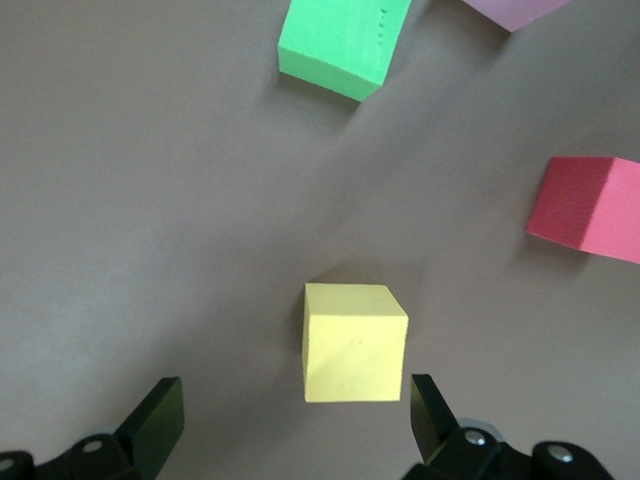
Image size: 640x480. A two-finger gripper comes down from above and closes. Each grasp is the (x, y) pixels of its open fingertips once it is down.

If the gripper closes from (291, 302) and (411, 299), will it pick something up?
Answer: Yes

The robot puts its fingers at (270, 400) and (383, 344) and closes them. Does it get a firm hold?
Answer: No

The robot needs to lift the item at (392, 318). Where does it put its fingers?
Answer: [[291, 365], [407, 309]]

